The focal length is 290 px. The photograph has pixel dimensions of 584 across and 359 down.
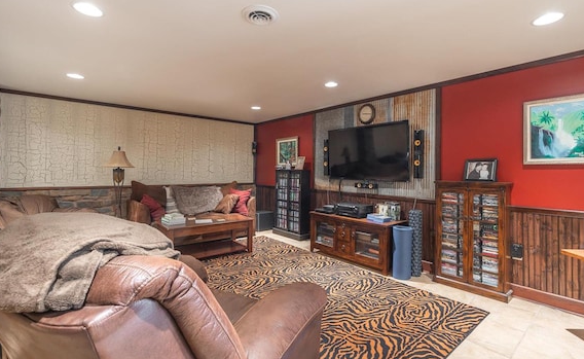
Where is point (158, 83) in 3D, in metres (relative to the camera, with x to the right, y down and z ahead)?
(-1.67, -1.20, 3.72)

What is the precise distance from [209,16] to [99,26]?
2.89 ft

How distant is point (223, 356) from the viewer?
89 cm

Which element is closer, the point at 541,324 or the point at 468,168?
the point at 541,324

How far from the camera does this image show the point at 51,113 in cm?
439

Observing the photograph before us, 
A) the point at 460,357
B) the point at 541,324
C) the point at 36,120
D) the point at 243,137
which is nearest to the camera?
the point at 460,357

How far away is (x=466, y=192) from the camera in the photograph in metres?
2.99

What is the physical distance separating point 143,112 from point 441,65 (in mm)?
4655

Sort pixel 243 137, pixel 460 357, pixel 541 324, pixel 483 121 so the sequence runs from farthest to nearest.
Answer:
pixel 243 137, pixel 483 121, pixel 541 324, pixel 460 357

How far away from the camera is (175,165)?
5.50 m

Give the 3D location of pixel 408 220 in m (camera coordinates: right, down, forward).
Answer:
(1.43, 0.51, 3.53)

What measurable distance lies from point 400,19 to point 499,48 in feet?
3.70

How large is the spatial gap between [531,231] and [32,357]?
3.65 metres

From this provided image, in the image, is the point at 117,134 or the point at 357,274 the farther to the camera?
the point at 117,134

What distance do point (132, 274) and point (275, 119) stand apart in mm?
5565

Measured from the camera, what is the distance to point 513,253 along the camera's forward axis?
2844 mm

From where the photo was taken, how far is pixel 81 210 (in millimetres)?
3870

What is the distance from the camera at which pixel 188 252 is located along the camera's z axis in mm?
4025

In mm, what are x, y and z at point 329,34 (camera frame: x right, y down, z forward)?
(300, -1150, 2332)

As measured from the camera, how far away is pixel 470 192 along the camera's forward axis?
2959mm

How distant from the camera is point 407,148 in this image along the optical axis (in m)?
3.71

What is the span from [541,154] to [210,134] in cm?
519
